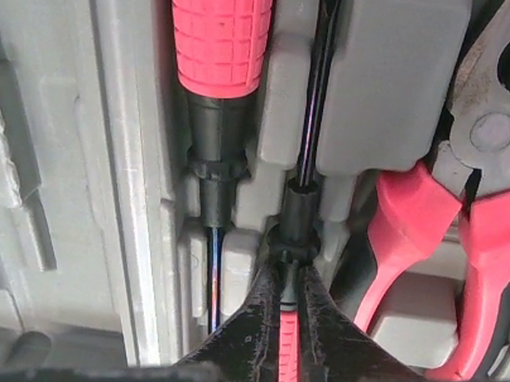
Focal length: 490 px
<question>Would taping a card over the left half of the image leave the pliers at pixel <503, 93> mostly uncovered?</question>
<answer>Yes</answer>
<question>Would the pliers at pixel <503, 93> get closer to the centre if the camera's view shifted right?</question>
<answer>Yes</answer>
